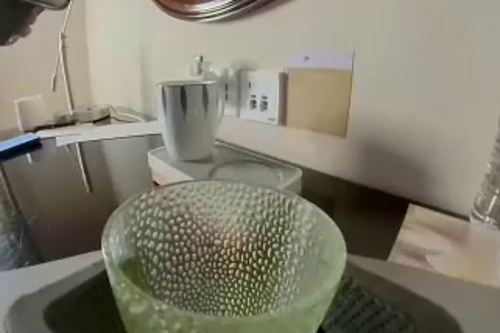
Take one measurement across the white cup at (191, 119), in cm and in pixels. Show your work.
Real size ≈ 7.1 cm
Endpoints: (159, 119), (220, 119)
Apparent size = 220 - 159 = 61 px
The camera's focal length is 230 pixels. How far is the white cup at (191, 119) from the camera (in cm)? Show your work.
Distance = focal length · real size / apparent size = 230 · 7.1 / 61 = 26.8 cm
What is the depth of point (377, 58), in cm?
25.3
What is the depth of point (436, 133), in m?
0.22
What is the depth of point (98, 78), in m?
1.12
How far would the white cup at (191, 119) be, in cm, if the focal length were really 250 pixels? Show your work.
Distance = focal length · real size / apparent size = 250 · 7.1 / 61 = 29.1 cm
